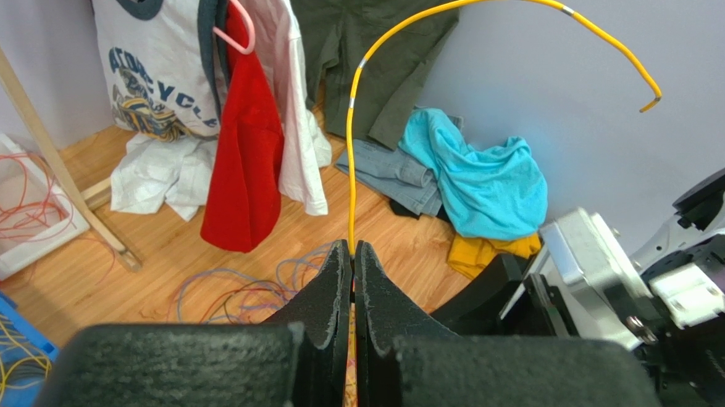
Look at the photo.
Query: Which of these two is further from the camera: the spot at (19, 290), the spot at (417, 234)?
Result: the spot at (417, 234)
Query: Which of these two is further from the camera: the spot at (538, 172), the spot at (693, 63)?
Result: the spot at (538, 172)
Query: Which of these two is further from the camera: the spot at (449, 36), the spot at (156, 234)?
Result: the spot at (449, 36)
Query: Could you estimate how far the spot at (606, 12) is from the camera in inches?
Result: 22.3 in
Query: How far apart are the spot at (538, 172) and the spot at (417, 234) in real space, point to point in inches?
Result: 9.8 in
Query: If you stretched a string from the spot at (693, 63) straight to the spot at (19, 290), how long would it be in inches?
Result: 38.0 in
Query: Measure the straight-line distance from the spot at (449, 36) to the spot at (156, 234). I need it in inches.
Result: 23.9 in
